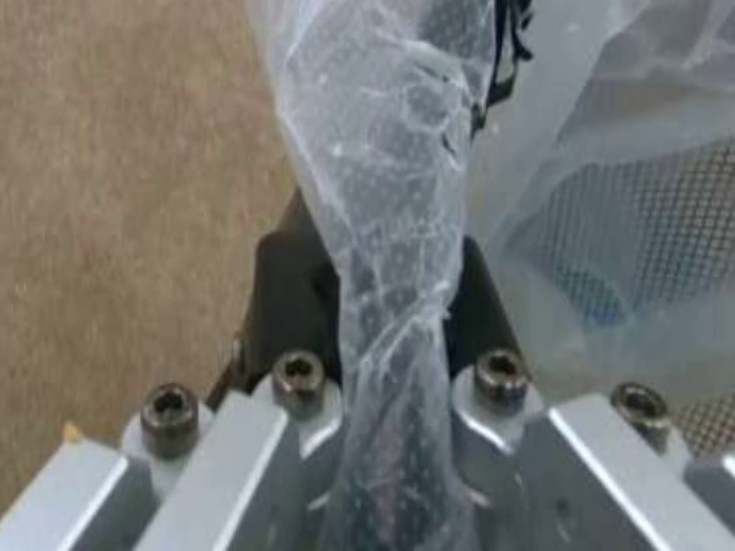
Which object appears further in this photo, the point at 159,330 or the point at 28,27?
the point at 28,27

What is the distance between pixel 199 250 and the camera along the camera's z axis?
490 millimetres

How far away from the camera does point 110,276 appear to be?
445 mm

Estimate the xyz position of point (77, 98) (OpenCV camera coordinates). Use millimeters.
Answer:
(-239, -109, 502)

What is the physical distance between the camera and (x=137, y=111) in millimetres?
525

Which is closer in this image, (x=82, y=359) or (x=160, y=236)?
(x=82, y=359)

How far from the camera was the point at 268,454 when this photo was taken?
0.257 ft

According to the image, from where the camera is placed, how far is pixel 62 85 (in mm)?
500

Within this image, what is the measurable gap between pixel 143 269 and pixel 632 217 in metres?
0.355

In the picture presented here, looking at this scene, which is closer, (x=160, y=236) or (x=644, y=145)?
(x=644, y=145)

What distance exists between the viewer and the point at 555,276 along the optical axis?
0.212 meters

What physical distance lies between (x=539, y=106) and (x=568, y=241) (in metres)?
0.067

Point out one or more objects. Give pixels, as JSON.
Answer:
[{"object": "bunched liner", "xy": [404, 184]}]

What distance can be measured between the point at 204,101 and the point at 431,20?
49.2 cm

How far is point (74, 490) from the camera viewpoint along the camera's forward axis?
7.3cm

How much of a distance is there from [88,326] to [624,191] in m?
0.350

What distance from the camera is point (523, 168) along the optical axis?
0.166 meters

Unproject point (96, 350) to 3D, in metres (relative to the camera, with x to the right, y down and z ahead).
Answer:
(-0.182, 0.038, 0.416)
